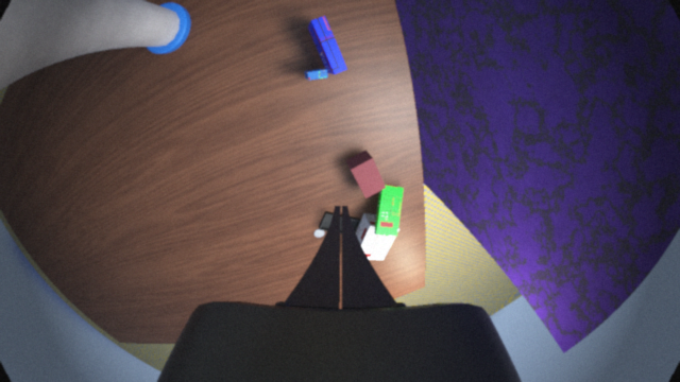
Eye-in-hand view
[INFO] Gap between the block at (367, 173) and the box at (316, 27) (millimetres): 162
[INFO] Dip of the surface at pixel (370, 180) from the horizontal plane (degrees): 0
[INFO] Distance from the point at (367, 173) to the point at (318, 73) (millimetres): 200
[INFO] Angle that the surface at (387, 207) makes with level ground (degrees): 31
